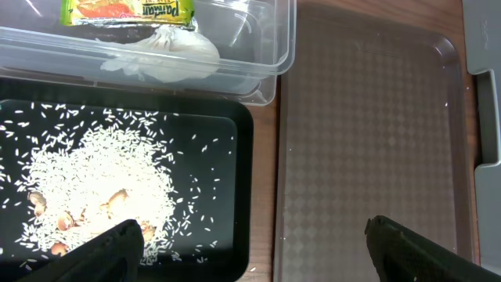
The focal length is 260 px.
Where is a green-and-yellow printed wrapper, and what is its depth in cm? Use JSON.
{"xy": [82, 12], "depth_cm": 26.4}
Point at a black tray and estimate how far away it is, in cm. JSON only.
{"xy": [216, 118], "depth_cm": 30.6}
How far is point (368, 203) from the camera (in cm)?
34.1
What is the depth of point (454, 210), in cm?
37.3
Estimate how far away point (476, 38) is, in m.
0.415
